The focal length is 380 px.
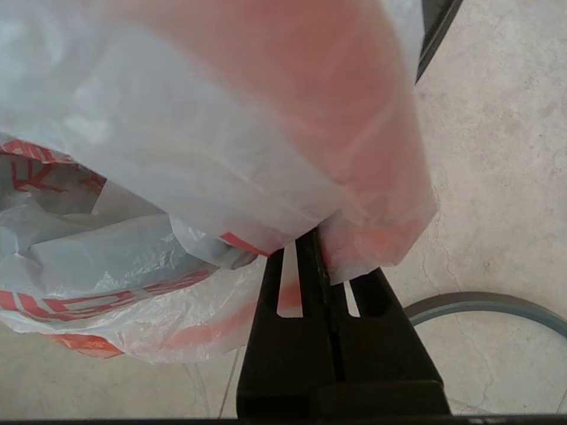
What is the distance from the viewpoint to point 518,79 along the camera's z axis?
32.6cm

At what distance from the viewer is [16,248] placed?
0.312 feet

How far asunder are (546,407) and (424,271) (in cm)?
18.2

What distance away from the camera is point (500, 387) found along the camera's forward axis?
0.357 metres

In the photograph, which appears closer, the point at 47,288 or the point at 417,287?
the point at 47,288

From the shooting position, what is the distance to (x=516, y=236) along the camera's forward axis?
13.43 inches

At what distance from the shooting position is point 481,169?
1.110 ft

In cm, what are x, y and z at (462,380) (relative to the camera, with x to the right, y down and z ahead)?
(17.1, 16.1, 36.1)

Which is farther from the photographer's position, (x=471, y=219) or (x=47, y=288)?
(x=471, y=219)

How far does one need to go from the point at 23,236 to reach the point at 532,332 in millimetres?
403

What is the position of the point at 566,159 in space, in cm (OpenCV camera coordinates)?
(24.6, -4.6, 32.8)

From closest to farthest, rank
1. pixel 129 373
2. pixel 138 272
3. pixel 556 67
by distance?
pixel 138 272 < pixel 556 67 < pixel 129 373

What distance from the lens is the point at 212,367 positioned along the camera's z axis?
393 millimetres

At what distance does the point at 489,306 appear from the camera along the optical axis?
34.9cm

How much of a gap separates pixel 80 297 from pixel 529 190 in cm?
36.4

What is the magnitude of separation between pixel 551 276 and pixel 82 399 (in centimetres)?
50.0

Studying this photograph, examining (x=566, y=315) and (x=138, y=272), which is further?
(x=566, y=315)

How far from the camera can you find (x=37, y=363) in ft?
1.379

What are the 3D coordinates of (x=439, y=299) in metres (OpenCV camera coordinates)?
(0.146, 0.081, 0.356)

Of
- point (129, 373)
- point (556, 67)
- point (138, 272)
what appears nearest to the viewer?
point (138, 272)

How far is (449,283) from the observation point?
1.162 ft

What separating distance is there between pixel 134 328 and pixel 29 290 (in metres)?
0.033

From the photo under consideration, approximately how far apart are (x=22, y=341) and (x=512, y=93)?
560 millimetres
